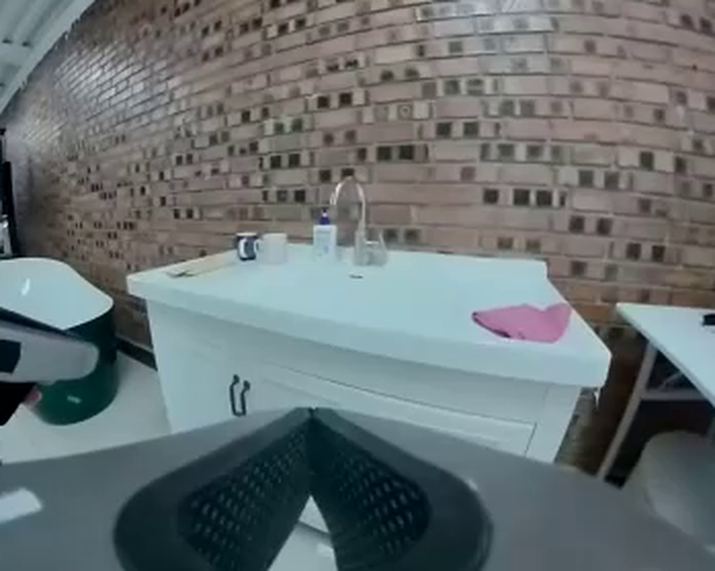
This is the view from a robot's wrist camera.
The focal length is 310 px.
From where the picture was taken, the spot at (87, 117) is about 136 centimeters away.
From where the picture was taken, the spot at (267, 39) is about 89 centimeters away.
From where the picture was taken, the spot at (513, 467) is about 7 centimeters away.
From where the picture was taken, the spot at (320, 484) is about 10 centimeters away.
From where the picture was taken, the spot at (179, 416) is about 84 centimeters away.
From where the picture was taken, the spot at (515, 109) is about 74 centimeters away.
